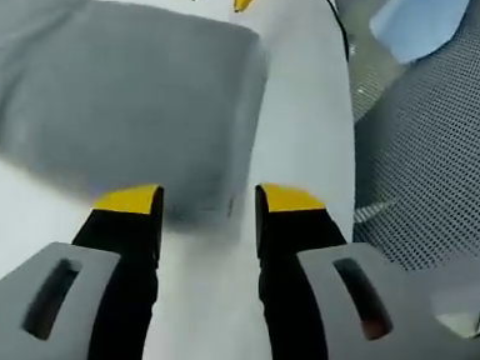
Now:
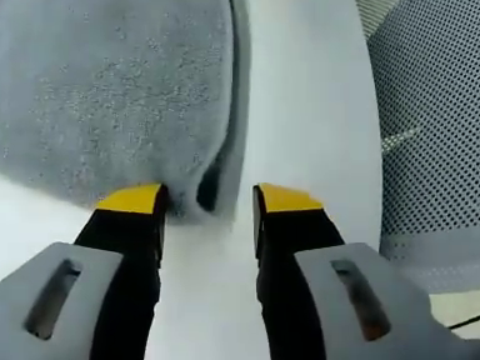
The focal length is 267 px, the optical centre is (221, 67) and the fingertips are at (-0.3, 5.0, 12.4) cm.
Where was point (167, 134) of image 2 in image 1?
[182, 153]
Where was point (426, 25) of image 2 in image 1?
[410, 100]
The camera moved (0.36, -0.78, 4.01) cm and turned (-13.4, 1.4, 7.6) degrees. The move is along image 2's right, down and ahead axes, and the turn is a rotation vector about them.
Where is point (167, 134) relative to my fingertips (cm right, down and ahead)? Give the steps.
In image 1: (182, 153)
Lens distortion: too large to triangulate
Depth ≈ 13.2 cm
Right of the camera ≈ -2.8 cm
Down from the camera ≈ 3.4 cm
From the fingertips = (right, down, depth) - fingertips = (-2.8, 3.4, 13.2) - (-0.3, 5.0, 12.4) = (-2.5, -1.6, 0.8) cm
Is that point where the fingertips would close? maybe
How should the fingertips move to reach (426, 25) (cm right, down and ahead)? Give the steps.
In image 1: (410, 100)
Lens distortion: too large to triangulate
Depth ≈ 16.6 cm
Right of the camera ≈ 16.7 cm
Down from the camera ≈ -3.4 cm
From the fingertips = (right, down, depth) - fingertips = (16.7, -3.4, 16.6) - (-0.3, 5.0, 12.4) = (17.0, -8.4, 4.2) cm
Is that point where the fingertips would close? no
